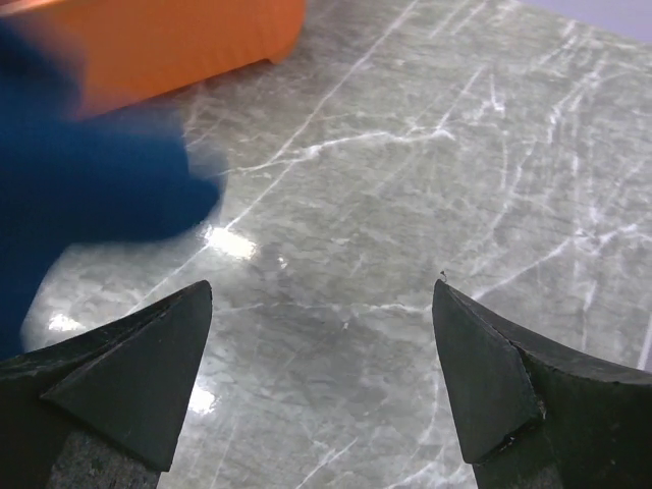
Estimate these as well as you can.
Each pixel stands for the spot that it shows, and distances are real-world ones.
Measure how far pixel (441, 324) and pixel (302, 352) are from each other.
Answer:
around 26.3 cm
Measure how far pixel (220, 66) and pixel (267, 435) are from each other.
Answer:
around 36.9 cm
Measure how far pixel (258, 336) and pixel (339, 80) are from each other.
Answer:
around 28.9 cm
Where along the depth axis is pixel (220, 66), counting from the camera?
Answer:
around 41.9 cm
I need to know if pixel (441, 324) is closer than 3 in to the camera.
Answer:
nope
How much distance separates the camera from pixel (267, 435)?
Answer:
around 36.2 cm
